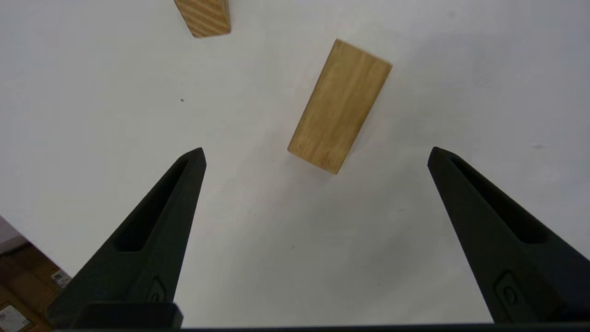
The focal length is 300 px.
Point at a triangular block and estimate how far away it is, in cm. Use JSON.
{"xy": [203, 16], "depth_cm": 16.8}
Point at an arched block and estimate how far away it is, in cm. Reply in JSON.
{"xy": [340, 106], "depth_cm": 14.5}
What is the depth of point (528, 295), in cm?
6.9
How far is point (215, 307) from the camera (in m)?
0.231
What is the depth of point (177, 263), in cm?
8.8
